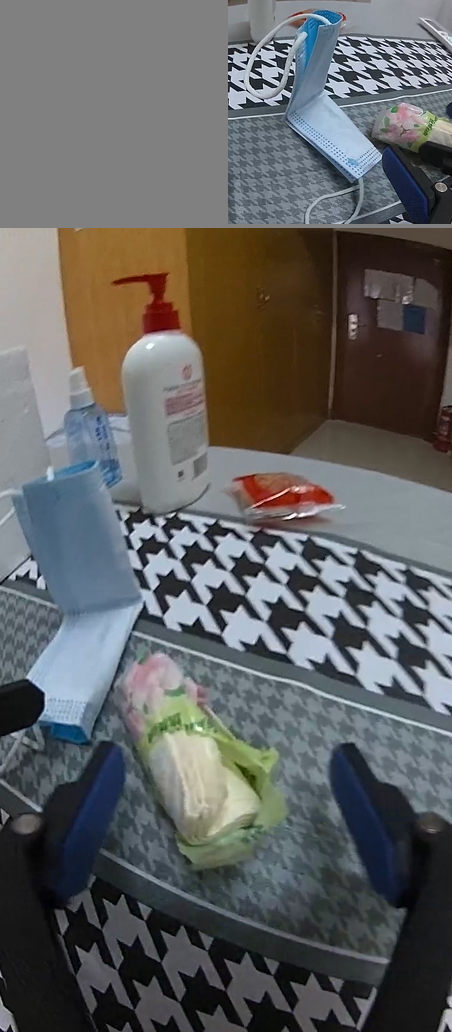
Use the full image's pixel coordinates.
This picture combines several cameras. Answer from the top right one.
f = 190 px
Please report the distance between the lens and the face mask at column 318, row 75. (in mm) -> 139 millimeters or so.
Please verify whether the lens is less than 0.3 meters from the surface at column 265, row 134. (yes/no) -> yes
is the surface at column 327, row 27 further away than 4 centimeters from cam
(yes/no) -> yes
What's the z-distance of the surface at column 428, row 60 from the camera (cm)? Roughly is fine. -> Somewhere near 28 centimeters.
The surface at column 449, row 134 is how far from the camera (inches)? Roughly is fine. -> Roughly 5 inches from the viewpoint.
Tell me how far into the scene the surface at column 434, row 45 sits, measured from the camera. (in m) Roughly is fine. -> Somewhere near 0.33 meters.
